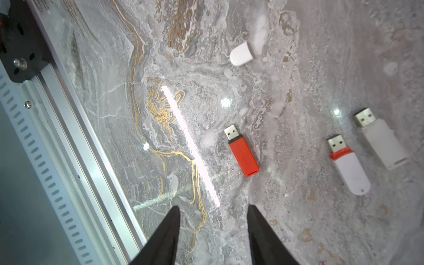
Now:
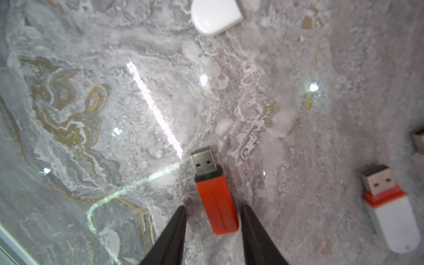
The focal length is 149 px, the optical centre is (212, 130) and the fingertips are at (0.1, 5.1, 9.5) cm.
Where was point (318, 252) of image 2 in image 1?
[306, 198]
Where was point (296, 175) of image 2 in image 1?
[286, 141]
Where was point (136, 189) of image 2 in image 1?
[193, 148]
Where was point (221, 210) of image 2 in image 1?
[245, 158]
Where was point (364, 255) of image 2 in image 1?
[338, 202]
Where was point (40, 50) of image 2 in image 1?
[157, 74]
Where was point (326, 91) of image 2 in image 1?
[299, 92]
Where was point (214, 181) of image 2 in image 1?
[239, 141]
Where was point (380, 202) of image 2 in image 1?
[338, 156]
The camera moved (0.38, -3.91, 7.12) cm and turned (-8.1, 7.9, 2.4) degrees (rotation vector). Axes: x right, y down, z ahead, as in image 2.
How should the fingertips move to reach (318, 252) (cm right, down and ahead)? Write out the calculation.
Match in image 1: (306, 198)
Lens distortion: small
Corrected for the turn = (306, 198) rotated by (8.1, -7.9, -2.4) degrees = (278, 167)
Parallax in y = 167 - 252 = -85 px
Pixels from centre = 167 - 130 = 37 px
Depth = (focal length · move down - pixels from centre · move ahead) / parallax = (149 · (-3.91) - 37 · 7.12) / (-85) = (-582.59 - 263.44) / (-85) = -846.03 / (-85) = 10.0 cm
Right of the camera ≈ 7.1 cm
Down from the camera ≈ 7.7 cm
Offset = (right, down, depth) - fingertips = (7.1, 7.7, 10.0) - (0.1, 5.1, 9.5) = (7.0, 2.6, 0.5) cm
Is that point where the fingertips would close? no
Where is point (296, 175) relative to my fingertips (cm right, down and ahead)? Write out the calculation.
Match in image 1: (286, 141)
Lens distortion: small
Corrected for the turn = (286, 141) rotated by (8.1, -7.9, -2.4) degrees = (262, 117)
Parallax in y = 117 - 175 = -58 px
Pixels from centre = 117 - 130 = -13 px
Depth = (focal length · move down - pixels from centre · move ahead) / parallax = (149 · (-3.91) - (-13) · 7.12) / (-58) = (-582.59 - (-92.56)) / (-58) = -490.03 / (-58) = 8.4 cm
Right of the camera ≈ 4.8 cm
Down from the camera ≈ 2.4 cm
Offset = (right, down, depth) - fingertips = (4.8, 2.4, 8.4) - (0.1, 5.1, 9.5) = (4.7, -2.7, -1.1) cm
Is that point where the fingertips would close? no
